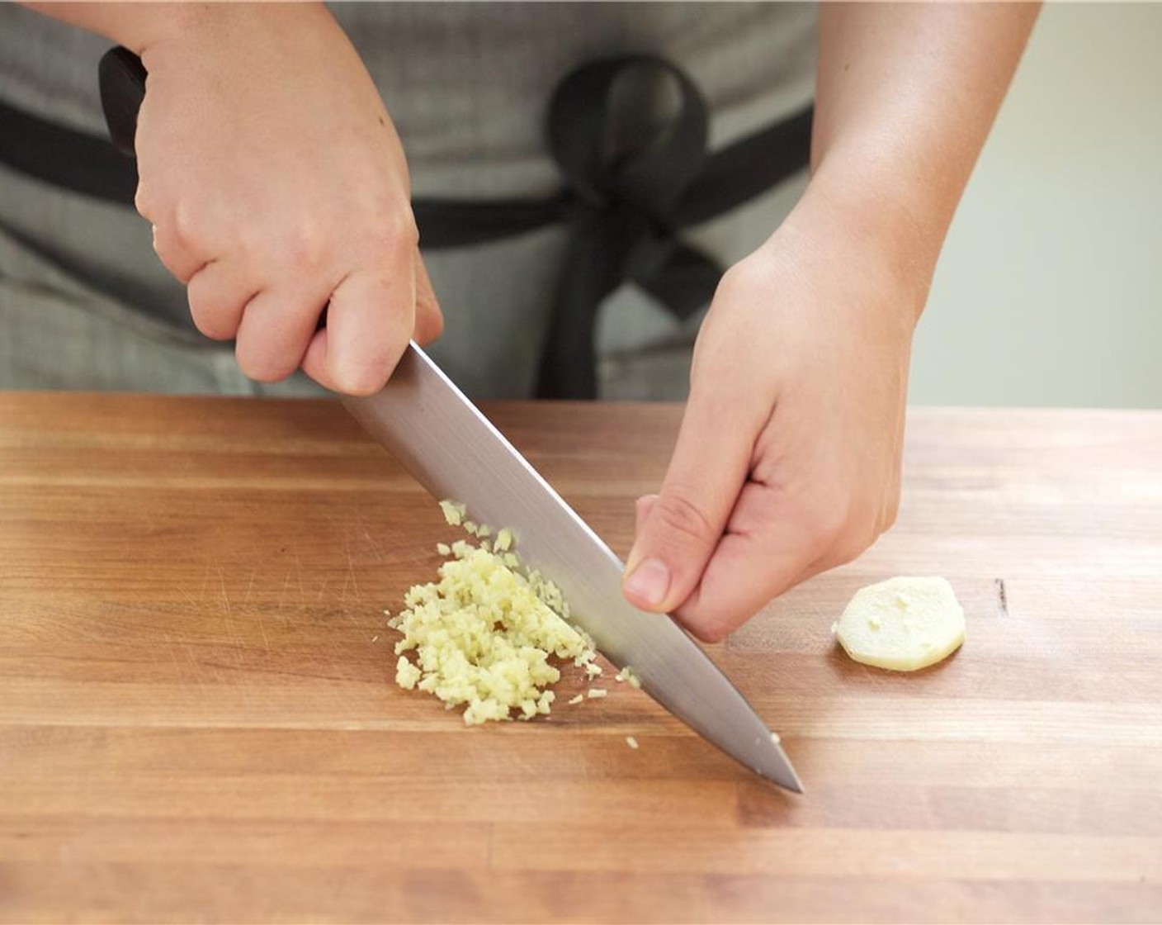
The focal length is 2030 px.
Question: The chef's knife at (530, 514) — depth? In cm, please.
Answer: About 60.3 centimeters.

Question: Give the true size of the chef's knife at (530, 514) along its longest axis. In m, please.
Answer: About 0.295 meters.

